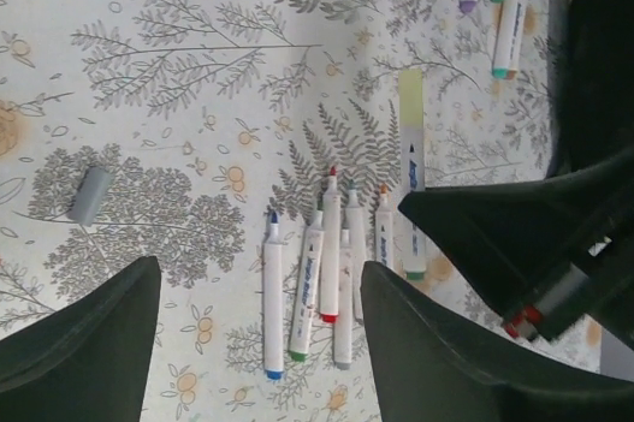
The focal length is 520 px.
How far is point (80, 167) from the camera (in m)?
0.273
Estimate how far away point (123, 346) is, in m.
0.111
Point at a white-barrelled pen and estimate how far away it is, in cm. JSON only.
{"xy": [273, 343], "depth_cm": 34.4}
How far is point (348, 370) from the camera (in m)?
0.397
